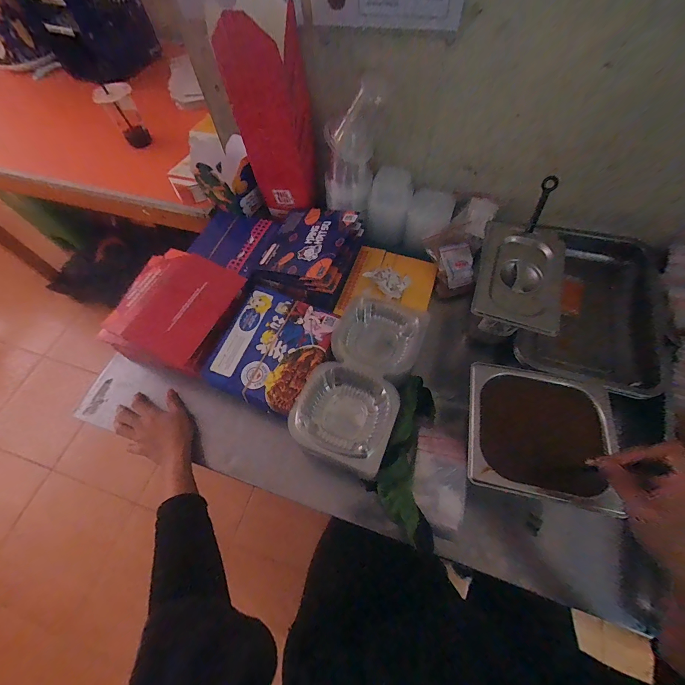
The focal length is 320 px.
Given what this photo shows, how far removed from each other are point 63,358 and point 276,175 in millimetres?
1517

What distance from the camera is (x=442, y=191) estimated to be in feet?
2.002

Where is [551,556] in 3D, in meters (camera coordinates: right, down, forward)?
(0.282, 0.287, 0.430)

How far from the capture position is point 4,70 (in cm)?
106.9

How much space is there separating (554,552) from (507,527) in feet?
0.207

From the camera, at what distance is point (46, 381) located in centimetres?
143.1

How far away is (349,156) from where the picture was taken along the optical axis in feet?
1.847

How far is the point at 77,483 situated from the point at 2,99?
55.60 inches

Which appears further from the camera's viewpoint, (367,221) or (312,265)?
(367,221)

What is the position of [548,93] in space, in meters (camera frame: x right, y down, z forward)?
(0.302, -0.365, 0.469)

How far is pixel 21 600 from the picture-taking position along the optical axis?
3.639 ft

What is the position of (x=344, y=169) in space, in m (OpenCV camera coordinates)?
(0.004, -0.314, 0.581)

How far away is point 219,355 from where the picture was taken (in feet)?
1.595

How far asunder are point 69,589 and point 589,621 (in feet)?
5.152

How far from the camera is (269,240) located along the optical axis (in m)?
0.627

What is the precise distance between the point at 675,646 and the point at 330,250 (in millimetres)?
699

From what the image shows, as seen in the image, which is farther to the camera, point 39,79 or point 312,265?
point 39,79

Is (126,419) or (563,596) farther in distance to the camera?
(126,419)

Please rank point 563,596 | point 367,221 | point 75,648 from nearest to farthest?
point 563,596 < point 367,221 < point 75,648

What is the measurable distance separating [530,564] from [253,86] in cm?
77.6

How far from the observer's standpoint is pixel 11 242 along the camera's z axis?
1.311 m

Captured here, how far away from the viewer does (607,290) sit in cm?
57.9

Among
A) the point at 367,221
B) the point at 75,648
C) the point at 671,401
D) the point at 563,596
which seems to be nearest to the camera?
the point at 563,596
